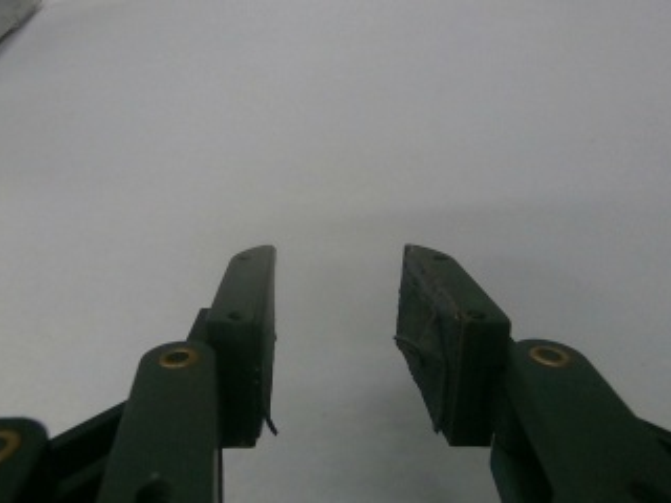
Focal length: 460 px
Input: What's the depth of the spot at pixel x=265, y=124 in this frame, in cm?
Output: 21.1 cm
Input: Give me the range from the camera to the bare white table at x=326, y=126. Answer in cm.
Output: 20.1 cm
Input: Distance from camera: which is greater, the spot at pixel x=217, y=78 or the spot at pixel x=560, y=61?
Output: the spot at pixel x=217, y=78
